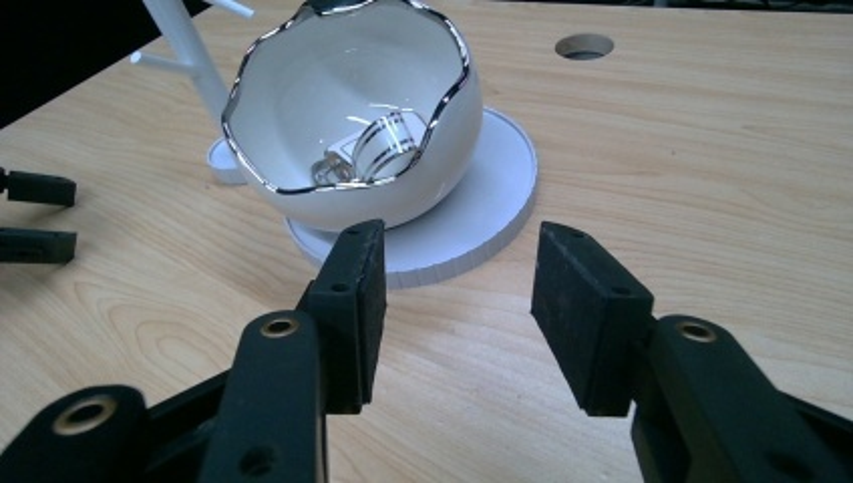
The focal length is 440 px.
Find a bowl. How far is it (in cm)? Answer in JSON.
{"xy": [353, 113], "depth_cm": 28.0}
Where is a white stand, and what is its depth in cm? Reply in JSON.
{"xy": [194, 65], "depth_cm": 28.4}
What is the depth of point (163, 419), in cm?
6.3
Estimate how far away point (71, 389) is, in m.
0.237
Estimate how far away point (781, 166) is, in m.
0.257
